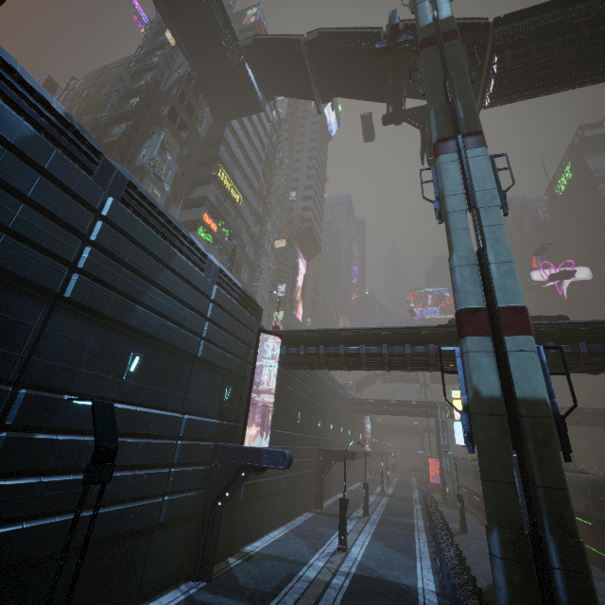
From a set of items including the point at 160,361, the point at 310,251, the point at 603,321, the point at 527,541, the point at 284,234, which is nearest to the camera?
the point at 527,541

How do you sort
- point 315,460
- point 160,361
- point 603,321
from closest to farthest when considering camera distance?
point 160,361
point 603,321
point 315,460

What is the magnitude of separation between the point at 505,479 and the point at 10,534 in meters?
12.4

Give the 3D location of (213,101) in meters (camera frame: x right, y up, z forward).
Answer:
(-9.76, 21.96, 33.06)

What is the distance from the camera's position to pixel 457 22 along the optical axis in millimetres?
19625

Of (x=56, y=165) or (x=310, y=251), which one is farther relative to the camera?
(x=310, y=251)

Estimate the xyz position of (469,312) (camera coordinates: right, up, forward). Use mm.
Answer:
(5972, -355, 10828)

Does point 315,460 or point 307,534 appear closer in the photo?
point 307,534

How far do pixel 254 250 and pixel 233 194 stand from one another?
12188 mm

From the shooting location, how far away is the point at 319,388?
1232 inches

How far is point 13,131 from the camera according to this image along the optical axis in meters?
7.20

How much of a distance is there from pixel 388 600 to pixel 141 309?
14.6 meters

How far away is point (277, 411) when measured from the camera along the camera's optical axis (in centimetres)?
2131

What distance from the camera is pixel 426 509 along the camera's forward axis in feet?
88.2

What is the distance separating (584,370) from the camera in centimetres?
1639

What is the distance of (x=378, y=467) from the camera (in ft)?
259

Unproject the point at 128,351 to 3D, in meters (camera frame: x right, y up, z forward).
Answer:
(-5.82, -1.62, 10.09)

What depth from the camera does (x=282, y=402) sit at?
22219mm

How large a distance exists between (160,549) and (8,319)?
9487 millimetres

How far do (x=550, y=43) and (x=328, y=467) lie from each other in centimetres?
3520

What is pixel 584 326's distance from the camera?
16016 mm

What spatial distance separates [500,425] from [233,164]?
37.3 metres

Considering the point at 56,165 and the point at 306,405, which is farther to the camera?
the point at 306,405
